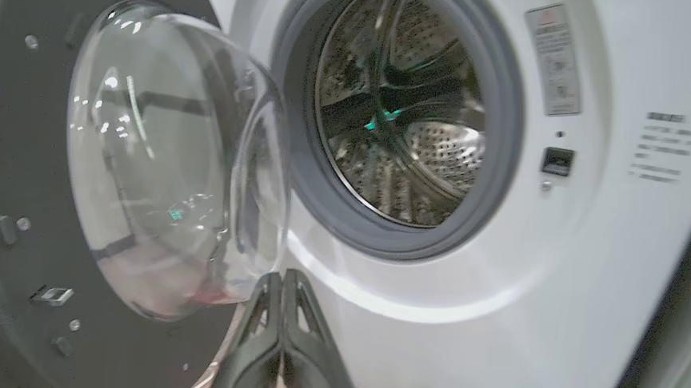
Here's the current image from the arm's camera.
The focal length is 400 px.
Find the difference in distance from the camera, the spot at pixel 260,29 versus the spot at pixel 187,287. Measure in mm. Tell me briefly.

by 209 mm

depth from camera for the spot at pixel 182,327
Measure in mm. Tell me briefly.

I'd estimate 323 mm.

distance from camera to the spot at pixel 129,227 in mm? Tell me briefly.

About 250 mm from the camera.

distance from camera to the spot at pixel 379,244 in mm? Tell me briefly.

Somewhere near 534 mm.

